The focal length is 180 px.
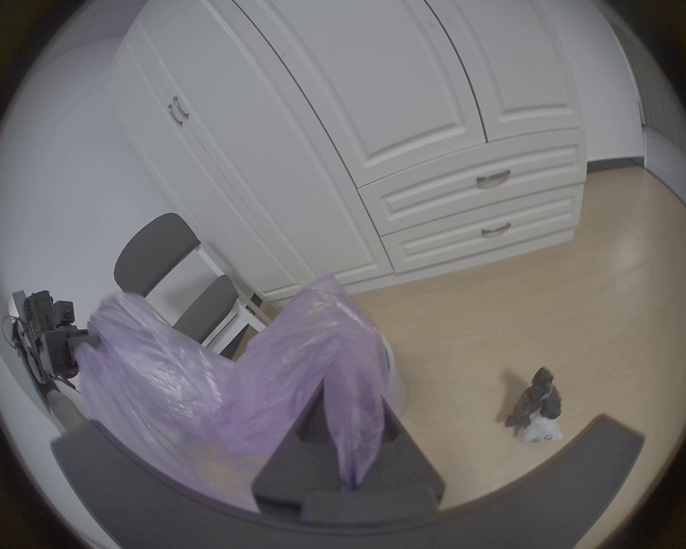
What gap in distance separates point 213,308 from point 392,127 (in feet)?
2.219

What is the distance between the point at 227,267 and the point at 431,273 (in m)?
1.041

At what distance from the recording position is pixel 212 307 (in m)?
0.448

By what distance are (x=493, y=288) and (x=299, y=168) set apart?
759mm

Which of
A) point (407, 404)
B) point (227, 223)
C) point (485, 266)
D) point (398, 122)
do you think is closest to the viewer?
point (398, 122)

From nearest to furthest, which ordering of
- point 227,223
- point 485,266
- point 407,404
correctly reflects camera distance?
1. point 407,404
2. point 485,266
3. point 227,223

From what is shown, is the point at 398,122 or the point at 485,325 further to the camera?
the point at 485,325

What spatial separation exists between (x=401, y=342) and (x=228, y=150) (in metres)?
0.877

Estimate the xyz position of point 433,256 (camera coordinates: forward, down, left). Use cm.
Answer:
(64.1, -6.9, -33.4)

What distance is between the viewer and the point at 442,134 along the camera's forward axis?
375 mm

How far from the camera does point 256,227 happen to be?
0.698 metres

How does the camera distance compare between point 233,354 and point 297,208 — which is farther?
point 233,354

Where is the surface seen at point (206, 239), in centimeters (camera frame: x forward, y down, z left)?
(79.7, -18.0, 69.0)

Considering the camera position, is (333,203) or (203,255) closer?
(333,203)

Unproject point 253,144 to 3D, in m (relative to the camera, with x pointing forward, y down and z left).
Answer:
(0.471, -0.407, 0.279)

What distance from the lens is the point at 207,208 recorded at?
67.0 centimetres

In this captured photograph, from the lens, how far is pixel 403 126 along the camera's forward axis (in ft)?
1.264

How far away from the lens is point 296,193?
22.60 inches

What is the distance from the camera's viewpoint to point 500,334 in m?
0.432

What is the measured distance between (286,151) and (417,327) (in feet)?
2.326

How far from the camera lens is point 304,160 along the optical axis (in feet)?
1.622

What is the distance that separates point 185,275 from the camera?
2.740 ft

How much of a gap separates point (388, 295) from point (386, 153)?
1.779ft
